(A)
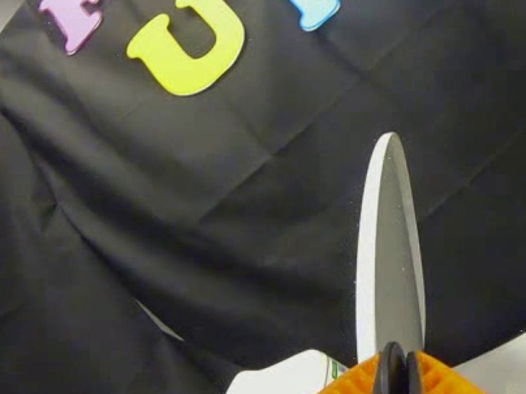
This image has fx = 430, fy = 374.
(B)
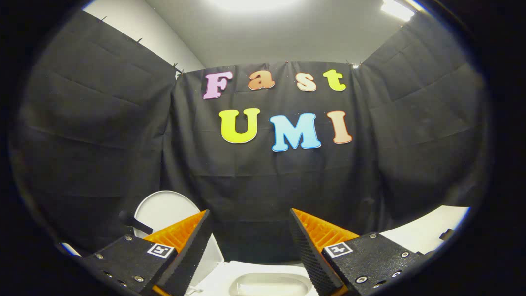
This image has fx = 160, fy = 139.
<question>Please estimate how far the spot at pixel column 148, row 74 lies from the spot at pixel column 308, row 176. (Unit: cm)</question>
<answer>160.0 centimetres</answer>
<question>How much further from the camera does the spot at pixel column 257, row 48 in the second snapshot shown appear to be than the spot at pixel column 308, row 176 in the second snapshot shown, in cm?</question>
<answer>91.0 centimetres</answer>
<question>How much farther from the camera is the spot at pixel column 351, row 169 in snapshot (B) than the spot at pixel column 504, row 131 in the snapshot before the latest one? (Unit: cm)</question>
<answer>18.4 centimetres</answer>
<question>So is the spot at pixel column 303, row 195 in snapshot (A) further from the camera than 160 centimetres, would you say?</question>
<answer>no</answer>
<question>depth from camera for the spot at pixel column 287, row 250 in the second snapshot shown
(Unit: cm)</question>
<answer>100.4 centimetres</answer>
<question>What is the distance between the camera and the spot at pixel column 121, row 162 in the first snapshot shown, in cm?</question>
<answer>117.6 centimetres</answer>
